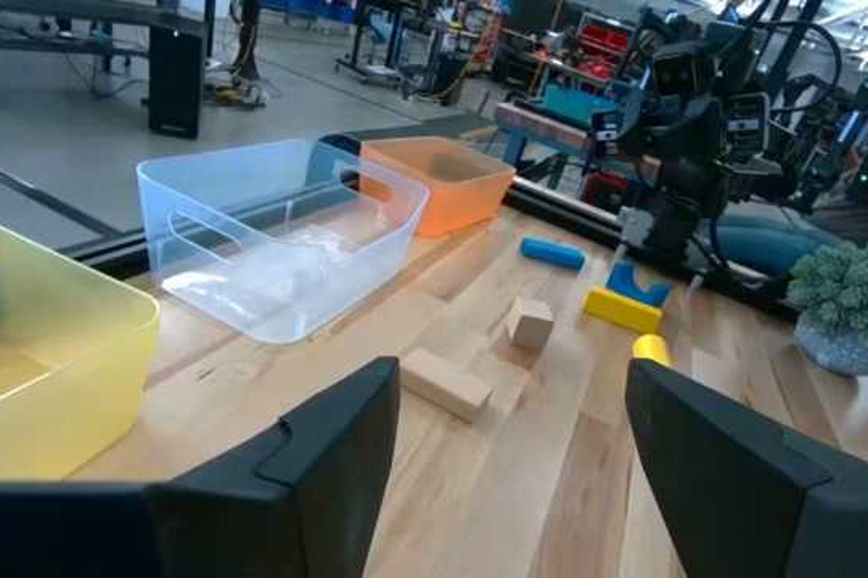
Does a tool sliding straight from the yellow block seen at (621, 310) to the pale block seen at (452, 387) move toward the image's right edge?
no
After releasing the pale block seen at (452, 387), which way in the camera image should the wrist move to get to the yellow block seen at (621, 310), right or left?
right
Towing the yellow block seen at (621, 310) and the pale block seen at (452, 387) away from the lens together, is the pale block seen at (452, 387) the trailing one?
yes
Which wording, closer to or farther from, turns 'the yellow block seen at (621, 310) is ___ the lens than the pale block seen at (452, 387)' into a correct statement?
farther from
